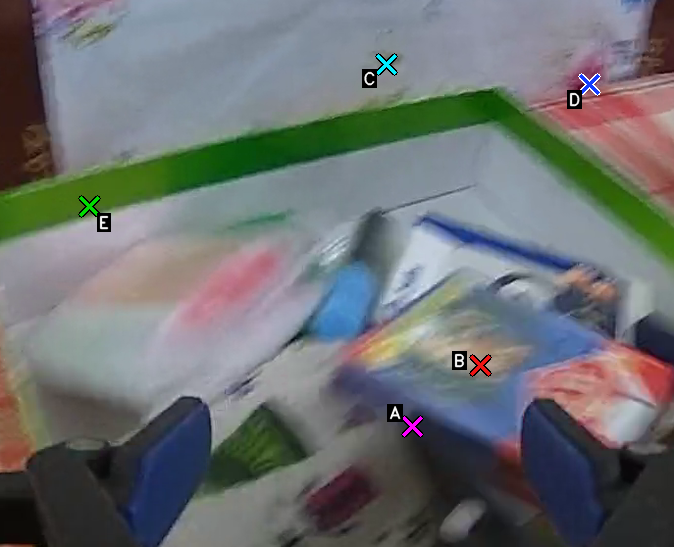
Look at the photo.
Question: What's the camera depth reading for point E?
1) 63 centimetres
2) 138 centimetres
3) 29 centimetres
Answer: 3)

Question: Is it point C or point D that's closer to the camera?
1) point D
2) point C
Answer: 2)

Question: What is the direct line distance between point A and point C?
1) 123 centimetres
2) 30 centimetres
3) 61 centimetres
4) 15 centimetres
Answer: 2)

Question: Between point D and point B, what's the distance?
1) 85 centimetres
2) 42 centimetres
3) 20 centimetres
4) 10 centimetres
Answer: 2)

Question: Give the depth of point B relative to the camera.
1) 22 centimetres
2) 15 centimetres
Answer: 1)

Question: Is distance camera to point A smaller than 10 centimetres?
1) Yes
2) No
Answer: 2)

